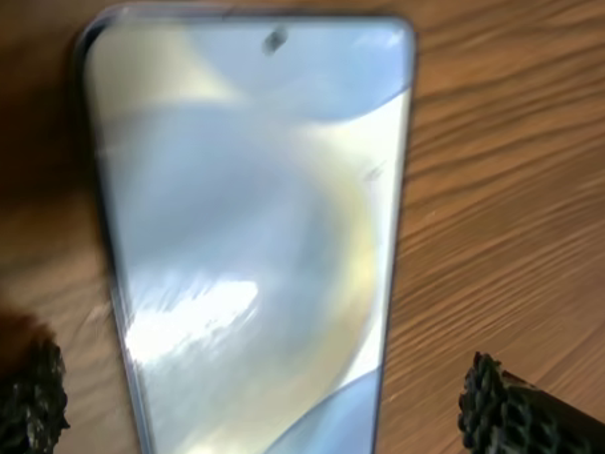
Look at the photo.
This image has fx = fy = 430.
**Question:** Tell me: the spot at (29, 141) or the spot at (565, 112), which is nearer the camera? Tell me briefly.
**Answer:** I'd say the spot at (29, 141).

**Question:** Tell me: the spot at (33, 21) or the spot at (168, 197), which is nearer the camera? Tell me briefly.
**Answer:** I'd say the spot at (33, 21).

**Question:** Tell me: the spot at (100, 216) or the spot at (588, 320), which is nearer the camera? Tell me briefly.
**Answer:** I'd say the spot at (100, 216).

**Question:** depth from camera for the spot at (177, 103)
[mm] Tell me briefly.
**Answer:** Close to 85 mm.

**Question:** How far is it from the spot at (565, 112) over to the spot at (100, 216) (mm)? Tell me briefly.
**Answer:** That's roughly 159 mm.

